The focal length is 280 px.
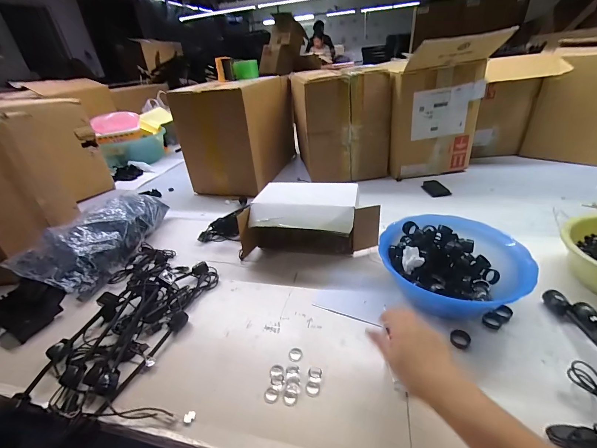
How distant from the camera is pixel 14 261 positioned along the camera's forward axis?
630 mm

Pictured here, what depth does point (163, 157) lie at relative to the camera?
5.018 ft

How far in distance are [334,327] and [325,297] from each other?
7.3cm

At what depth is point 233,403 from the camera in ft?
1.356

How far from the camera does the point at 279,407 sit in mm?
401

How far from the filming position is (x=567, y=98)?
3.251 ft

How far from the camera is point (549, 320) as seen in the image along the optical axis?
18.60 inches

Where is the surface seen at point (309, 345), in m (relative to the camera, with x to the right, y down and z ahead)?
(0.018, 0.204, 0.478)

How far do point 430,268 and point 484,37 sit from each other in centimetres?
63.5

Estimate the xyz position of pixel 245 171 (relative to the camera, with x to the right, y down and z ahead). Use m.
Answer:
(-0.177, -0.175, 0.952)

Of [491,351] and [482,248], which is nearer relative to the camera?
[491,351]

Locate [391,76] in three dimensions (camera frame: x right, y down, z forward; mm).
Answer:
(283, -450, 870)

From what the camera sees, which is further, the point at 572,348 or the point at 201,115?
the point at 201,115

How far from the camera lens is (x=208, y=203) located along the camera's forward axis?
3.366 ft

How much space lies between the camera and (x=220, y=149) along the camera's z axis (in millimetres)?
930

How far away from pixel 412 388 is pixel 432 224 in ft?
1.190

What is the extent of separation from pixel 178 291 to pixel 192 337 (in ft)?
0.381

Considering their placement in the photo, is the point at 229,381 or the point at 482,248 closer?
the point at 229,381

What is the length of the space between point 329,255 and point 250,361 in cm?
30.7

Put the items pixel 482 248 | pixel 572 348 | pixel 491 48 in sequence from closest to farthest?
1. pixel 572 348
2. pixel 482 248
3. pixel 491 48

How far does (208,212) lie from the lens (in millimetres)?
950

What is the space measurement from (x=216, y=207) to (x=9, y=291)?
21.37 inches

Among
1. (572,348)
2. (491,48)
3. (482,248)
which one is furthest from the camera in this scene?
(491,48)
